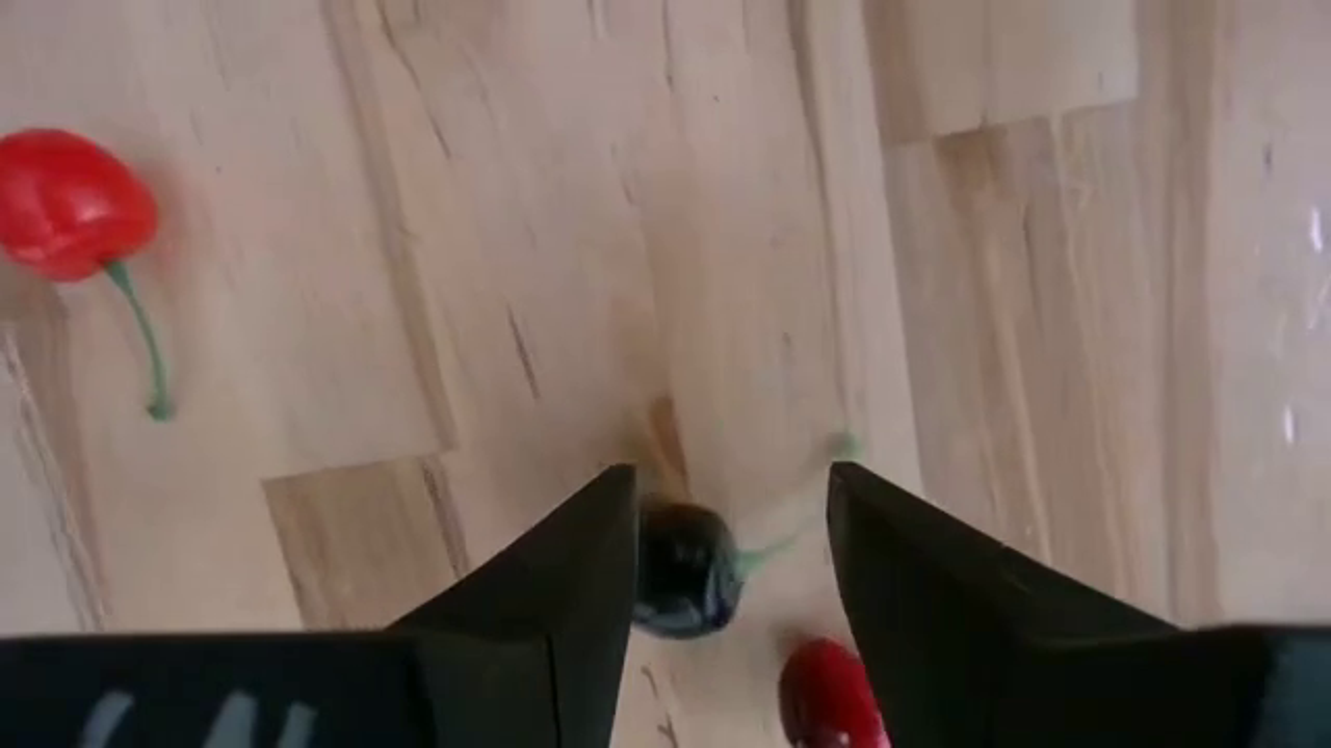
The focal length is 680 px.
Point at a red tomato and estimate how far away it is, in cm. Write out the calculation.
Location: (75, 200)
Endpoints: (79, 138), (79, 279)
Size in pixels = 279 − 138 = 141 px
Physical size ≈ 2.4 cm
Distance from the camera = focal length × physical size / size in pixels = 680 × 2.4 / 141 = 11.6 cm
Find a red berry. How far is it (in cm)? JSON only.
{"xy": [828, 707], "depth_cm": 12.1}
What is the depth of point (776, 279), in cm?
12.5
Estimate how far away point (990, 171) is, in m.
0.12
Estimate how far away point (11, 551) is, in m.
0.15
